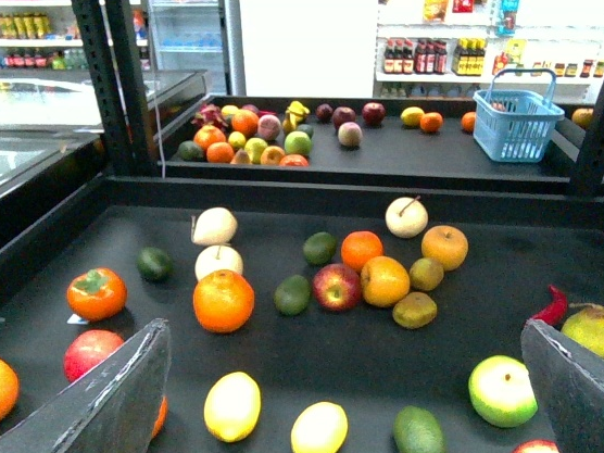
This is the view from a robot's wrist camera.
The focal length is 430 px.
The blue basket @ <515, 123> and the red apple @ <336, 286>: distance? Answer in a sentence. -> A string stretched from the blue basket @ <515, 123> to the red apple @ <336, 286> would measure 86.1 centimeters.
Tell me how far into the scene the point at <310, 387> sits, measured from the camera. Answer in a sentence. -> The picture puts the point at <310, 387> at a depth of 59.4 centimeters.
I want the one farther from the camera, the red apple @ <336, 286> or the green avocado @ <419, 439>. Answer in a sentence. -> Between the red apple @ <336, 286> and the green avocado @ <419, 439>, the greater distance from the camera belongs to the red apple.
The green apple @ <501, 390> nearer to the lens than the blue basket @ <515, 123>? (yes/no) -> yes
